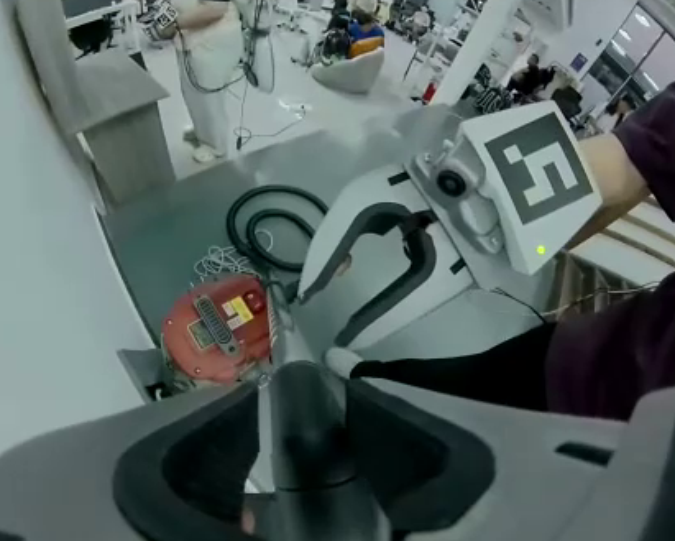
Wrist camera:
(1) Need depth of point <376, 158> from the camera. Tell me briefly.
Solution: Depth: 158.1 centimeters.
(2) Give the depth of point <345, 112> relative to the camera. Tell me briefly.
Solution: Roughly 236.6 centimeters from the viewpoint.
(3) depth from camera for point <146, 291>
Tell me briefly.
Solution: Looks like 80.7 centimeters.
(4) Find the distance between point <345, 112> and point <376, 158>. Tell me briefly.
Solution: Estimated: 121.9 centimeters.
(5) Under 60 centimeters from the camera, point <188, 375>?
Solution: Yes
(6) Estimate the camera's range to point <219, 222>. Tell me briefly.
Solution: Around 104.1 centimeters.
